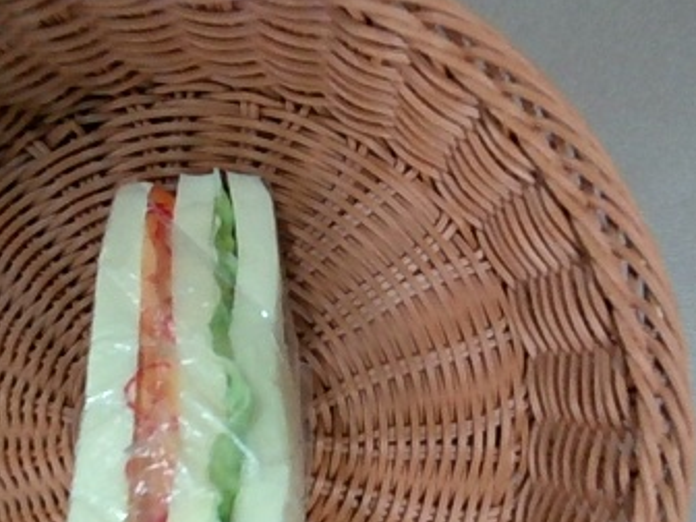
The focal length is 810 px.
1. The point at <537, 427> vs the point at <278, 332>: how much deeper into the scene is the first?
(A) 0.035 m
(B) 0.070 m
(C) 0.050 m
(C) 0.050 m
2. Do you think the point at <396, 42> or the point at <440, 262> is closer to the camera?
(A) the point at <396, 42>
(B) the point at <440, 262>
(A) the point at <396, 42>
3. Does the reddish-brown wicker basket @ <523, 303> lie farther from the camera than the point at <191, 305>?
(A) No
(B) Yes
(B) Yes
